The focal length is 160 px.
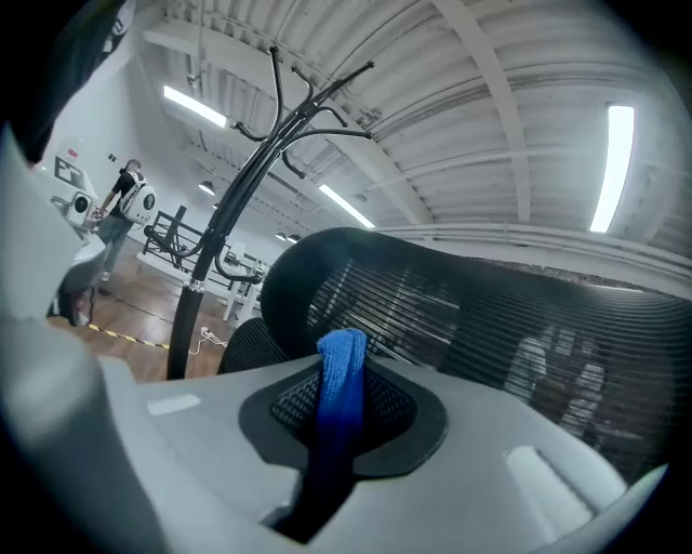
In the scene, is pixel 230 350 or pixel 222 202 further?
pixel 222 202

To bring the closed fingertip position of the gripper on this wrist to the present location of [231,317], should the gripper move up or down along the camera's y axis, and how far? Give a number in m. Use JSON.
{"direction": "down", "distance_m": 0.634}

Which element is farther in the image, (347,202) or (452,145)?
(347,202)

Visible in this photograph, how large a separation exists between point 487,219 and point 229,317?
4.35 meters

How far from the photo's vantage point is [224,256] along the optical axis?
6.614ft

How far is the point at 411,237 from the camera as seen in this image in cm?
324.6

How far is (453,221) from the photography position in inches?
101.13

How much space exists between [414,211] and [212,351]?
10.620 feet

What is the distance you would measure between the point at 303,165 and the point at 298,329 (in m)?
3.55

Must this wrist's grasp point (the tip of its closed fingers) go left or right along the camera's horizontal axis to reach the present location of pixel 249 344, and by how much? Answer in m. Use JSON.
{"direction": "left", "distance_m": 0.128}

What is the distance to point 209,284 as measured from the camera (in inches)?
102.04

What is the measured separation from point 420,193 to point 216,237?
282.4 centimetres

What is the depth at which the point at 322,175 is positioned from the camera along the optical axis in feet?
9.65

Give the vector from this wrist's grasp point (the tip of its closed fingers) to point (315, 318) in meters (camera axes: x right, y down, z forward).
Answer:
(-0.023, -0.013, 0.035)

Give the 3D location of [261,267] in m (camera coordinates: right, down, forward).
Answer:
(-1.562, -0.111, 2.682)

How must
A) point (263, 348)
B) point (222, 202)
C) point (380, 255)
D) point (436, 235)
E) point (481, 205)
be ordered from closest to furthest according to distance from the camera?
point (380, 255)
point (263, 348)
point (222, 202)
point (481, 205)
point (436, 235)

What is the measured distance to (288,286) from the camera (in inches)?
5.76

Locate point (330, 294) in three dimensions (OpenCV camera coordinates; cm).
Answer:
(-1.6, 1.8, 14.1)

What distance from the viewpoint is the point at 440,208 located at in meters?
2.46

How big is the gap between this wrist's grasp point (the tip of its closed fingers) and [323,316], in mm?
39

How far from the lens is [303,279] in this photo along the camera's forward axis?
147 millimetres

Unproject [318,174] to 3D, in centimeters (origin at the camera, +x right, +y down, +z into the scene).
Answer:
(-61.7, -200.2, 295.2)

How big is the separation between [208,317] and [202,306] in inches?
13.37

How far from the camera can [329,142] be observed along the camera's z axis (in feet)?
6.69

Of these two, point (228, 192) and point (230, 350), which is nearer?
point (230, 350)

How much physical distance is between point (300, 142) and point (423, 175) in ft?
6.68

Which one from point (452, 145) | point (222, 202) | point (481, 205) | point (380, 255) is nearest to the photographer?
point (380, 255)
